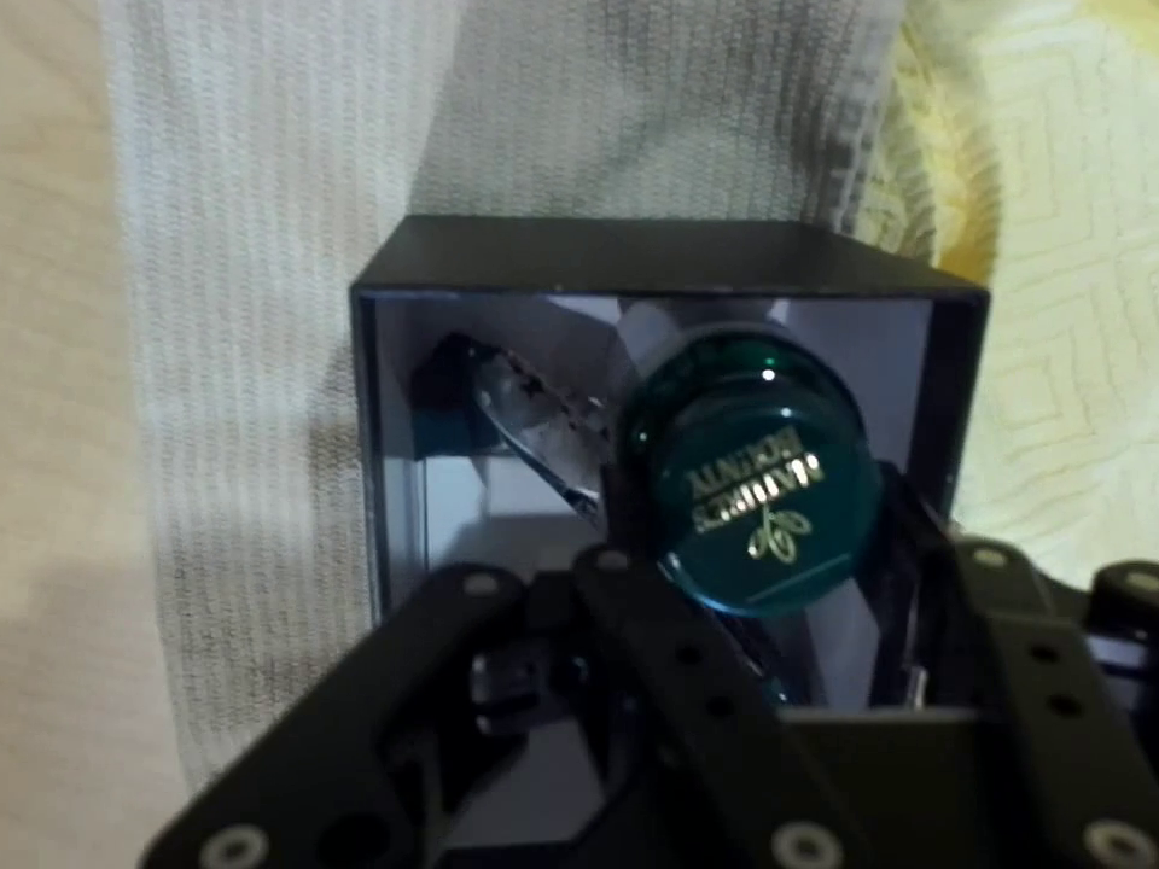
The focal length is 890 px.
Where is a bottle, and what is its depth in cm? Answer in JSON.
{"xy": [740, 432], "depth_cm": 14.4}
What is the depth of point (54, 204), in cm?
24.9
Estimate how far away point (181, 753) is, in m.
0.308
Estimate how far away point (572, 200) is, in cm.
26.3
